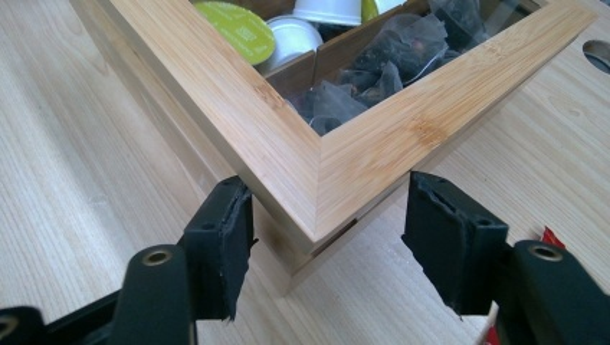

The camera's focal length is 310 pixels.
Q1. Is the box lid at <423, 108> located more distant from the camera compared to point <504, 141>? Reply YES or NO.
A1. NO

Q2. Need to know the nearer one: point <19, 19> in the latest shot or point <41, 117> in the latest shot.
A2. point <41, 117> in the latest shot

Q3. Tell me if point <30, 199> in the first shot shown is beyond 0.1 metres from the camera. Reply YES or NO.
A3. YES

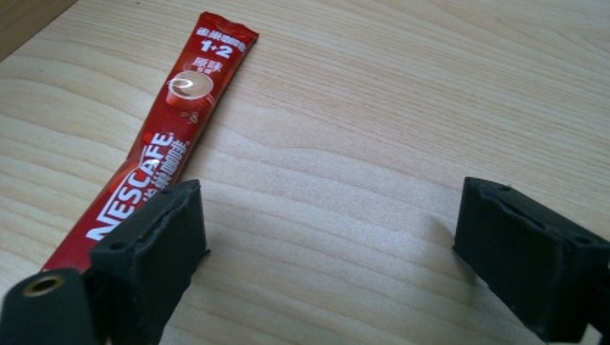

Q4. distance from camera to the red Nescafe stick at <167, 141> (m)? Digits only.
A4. 0.106

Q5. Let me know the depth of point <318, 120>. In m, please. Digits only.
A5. 0.125

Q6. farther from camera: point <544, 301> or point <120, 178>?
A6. point <120, 178>

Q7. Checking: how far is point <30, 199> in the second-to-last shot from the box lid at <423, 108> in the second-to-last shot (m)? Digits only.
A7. 0.219

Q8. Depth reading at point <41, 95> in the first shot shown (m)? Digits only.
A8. 0.215

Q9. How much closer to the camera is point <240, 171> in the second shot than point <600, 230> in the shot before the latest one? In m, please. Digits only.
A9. 0.101

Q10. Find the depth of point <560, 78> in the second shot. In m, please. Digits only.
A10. 0.137

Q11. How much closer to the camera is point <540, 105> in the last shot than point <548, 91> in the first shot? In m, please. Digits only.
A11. 0.144

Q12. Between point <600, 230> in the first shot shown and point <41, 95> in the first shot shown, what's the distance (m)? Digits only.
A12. 0.399

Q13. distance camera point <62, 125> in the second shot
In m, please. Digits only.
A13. 0.124

